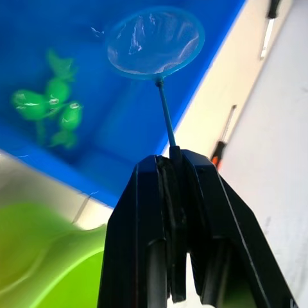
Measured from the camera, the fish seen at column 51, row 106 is 17.3 cm away.
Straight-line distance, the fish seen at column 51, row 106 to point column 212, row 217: 14.9 cm.
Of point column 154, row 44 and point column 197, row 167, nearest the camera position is point column 197, row 167.
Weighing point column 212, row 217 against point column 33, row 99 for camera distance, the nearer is point column 212, row 217.
